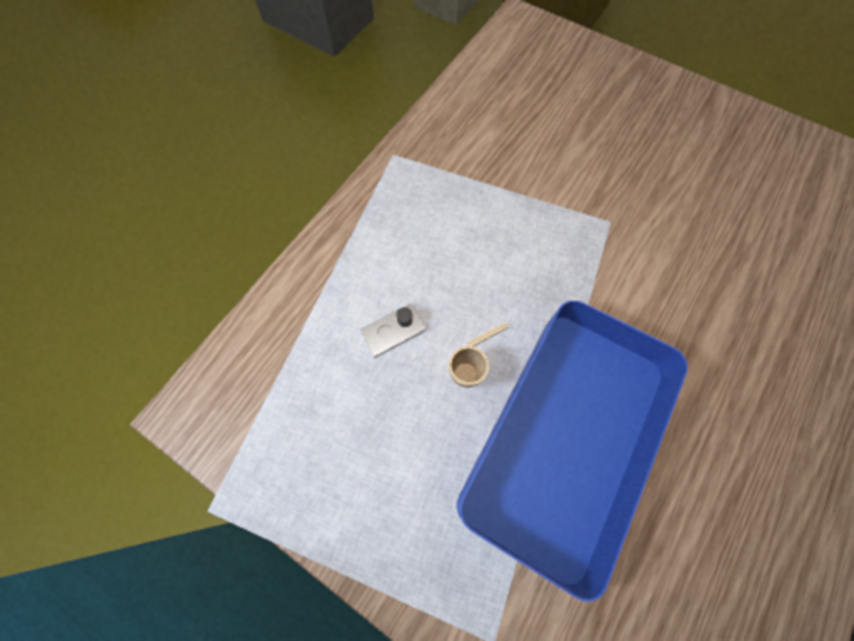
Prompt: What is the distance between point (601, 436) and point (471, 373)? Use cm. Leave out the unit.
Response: 18.0

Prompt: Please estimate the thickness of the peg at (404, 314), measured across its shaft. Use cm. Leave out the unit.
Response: 2.2

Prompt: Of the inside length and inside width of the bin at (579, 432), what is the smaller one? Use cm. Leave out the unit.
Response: 16.0

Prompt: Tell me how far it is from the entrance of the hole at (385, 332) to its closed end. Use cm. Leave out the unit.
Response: 0.6

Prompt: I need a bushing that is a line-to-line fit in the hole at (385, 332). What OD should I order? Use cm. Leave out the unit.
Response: 2.2

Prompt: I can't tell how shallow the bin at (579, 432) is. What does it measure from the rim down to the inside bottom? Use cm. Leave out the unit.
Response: 5.7

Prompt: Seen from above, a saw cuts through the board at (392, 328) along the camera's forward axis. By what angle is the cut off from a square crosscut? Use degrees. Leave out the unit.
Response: 29

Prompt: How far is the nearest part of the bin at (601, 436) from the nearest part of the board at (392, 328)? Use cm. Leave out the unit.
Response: 13.9

